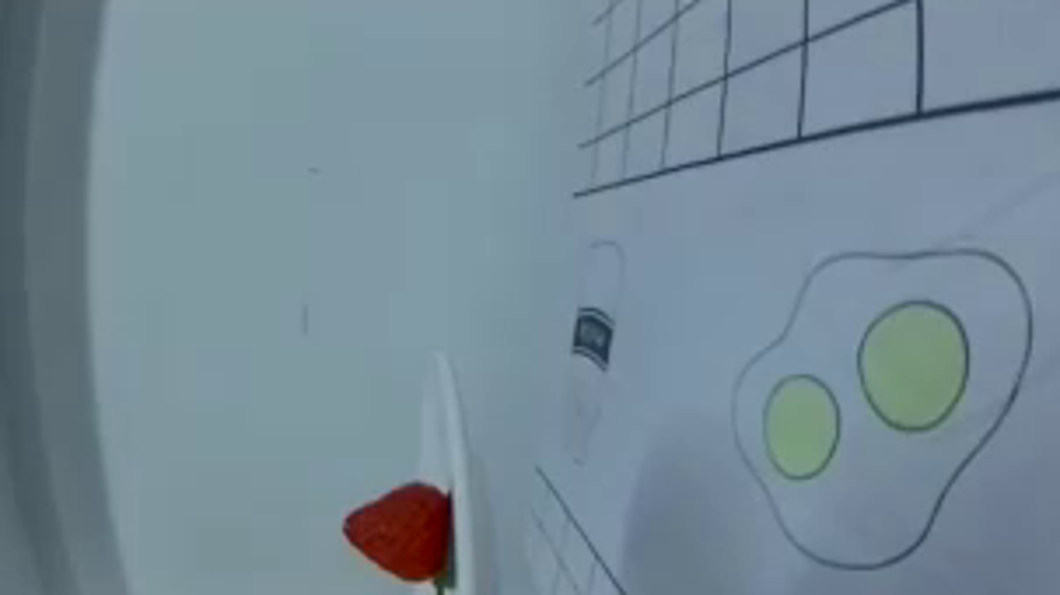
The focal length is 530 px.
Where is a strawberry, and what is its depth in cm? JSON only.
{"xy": [404, 530], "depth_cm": 15.5}
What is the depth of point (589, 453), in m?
0.44
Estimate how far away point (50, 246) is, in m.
0.55
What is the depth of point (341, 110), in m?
0.57
